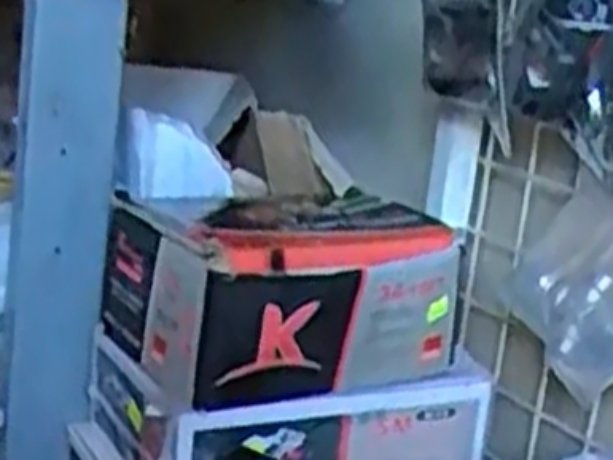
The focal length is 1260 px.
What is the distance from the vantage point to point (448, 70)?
0.852 m

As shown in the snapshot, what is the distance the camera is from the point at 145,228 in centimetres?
76.6

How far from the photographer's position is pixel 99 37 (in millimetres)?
842

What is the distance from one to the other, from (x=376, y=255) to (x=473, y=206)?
215mm

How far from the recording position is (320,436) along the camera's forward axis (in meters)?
0.758

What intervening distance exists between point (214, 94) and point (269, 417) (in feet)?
1.564

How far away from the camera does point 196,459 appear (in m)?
0.727

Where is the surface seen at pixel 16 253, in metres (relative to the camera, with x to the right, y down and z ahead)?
(-0.198, 0.016, 0.857)

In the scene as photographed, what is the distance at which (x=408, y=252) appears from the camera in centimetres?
76.5

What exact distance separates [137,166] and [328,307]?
0.212 meters

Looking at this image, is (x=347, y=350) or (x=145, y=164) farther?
(x=145, y=164)

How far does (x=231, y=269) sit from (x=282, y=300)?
3.3 cm

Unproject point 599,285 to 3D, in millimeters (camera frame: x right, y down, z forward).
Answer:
(163, 31, 705)

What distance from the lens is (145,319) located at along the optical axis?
75.7 cm

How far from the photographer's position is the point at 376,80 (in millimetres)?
1005

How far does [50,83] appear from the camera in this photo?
83.5 centimetres

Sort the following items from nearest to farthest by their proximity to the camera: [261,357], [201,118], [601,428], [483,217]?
[261,357]
[601,428]
[483,217]
[201,118]

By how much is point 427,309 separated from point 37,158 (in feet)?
0.927

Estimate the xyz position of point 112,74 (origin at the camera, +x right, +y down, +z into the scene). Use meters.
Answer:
(-0.133, -0.107, 0.866)

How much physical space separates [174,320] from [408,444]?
0.579 feet

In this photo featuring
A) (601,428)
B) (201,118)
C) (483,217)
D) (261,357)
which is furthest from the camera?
(201,118)

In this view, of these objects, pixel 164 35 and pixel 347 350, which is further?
pixel 164 35
